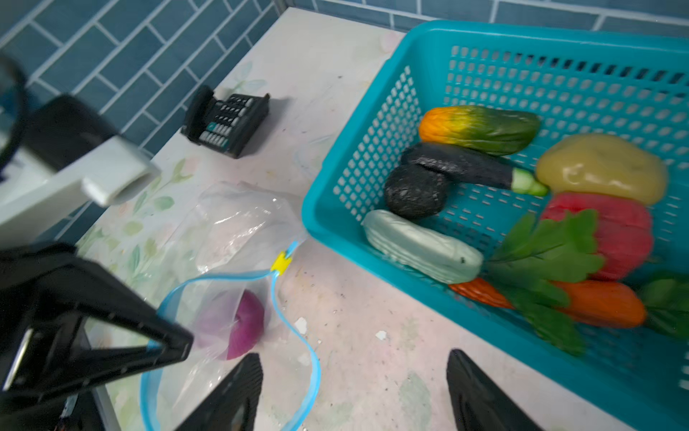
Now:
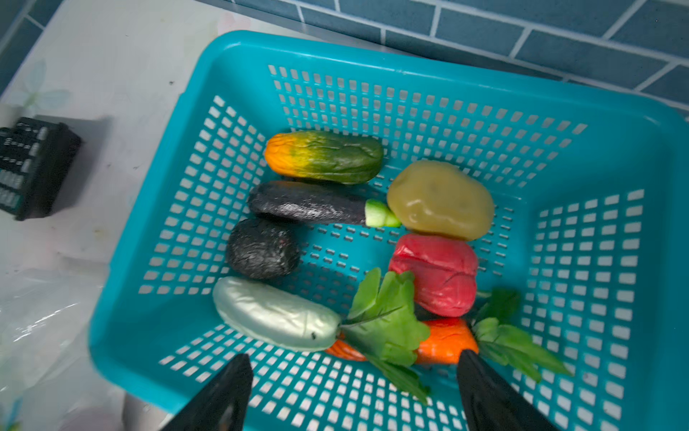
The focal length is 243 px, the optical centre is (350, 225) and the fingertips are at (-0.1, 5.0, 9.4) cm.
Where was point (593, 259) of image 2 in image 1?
out of view
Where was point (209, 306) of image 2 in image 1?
[358, 230]
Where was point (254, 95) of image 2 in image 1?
[428, 74]
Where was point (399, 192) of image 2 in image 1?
[555, 158]
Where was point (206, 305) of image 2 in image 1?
[356, 228]
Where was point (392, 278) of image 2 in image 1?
[548, 223]
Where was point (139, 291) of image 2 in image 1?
[333, 190]
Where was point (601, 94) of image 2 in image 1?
out of view
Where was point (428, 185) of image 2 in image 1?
[592, 150]
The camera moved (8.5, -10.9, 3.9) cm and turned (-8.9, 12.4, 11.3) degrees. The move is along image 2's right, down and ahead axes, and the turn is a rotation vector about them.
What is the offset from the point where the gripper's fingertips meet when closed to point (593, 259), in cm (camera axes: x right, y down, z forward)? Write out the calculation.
Same point in image 1: out of view, so can't triangulate
Estimated depth: about 18.4 cm
Right of the camera: about 18.4 cm
Down from the camera: about 2.4 cm
From the fingertips = (right, down, depth) - fingertips = (18.4, 2.4, 18.4) - (-0.1, 5.0, 9.4) = (18.5, -2.6, 9.0) cm
If I closed now, would that point be between the fingertips? no
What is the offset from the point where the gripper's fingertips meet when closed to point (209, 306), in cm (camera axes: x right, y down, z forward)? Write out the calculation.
Same point in image 1: (358, 230)
Lens distortion: small
Corrected for the turn = (358, 230) rotated by (8.9, -12.4, -11.3) degrees = (302, 196)
Parallax in y = 196 - 306 = -110 px
Pixels from centre = 196 - 225 = -29 px
Depth = (focal length * move down - pixels from centre * move ahead) / parallax = (243 * (-10.9) - (-29) * 3.9) / (-110) = (-2648.7 - (-113.1)) / (-110) = -2535.6 / (-110) = 23.1 cm
Right of the camera: about -13.4 cm
Down from the camera: about 7.2 cm
From the fingertips = (right, down, depth) - fingertips = (-13.4, 7.2, 23.1) - (-0.1, 5.0, 9.4) = (-13.3, 2.2, 13.7) cm
If I closed now, would that point be between the fingertips? no
